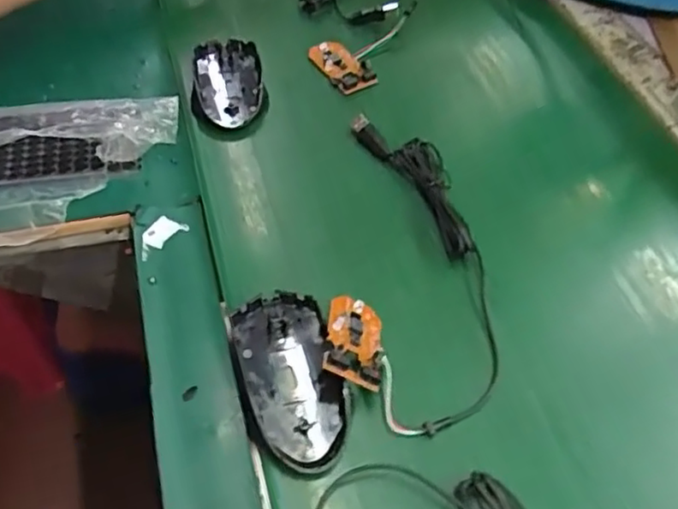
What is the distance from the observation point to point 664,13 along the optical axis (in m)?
0.67

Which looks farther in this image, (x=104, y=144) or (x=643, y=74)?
(x=643, y=74)

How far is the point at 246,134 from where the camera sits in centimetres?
52.8

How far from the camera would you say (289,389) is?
39.3 centimetres

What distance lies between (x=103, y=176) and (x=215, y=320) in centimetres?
14.9

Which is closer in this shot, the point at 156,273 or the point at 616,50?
the point at 156,273

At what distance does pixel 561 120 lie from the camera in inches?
24.91

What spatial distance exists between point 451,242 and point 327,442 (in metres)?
0.17

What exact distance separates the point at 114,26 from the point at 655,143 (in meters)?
0.48

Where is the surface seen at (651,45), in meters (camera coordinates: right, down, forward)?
(0.297, -0.202, 0.650)

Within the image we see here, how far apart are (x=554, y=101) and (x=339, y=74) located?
0.22 m

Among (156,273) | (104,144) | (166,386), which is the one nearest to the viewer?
(166,386)

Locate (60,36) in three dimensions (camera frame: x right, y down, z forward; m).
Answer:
(-0.252, -0.196, 0.534)

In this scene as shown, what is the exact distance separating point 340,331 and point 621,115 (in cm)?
37.4

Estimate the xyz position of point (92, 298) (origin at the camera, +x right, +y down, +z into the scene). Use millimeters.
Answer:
(-229, 41, 562)

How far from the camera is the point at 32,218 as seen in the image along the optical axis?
0.43 metres

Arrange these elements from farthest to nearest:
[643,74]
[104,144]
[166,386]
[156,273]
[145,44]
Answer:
[643,74] → [145,44] → [104,144] → [156,273] → [166,386]

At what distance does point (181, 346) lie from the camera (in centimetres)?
40.3

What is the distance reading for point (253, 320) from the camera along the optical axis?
0.42 meters

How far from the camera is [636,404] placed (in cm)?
44.6

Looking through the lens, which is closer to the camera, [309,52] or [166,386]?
[166,386]

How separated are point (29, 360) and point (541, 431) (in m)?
0.99

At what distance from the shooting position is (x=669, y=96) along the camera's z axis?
60.2 cm
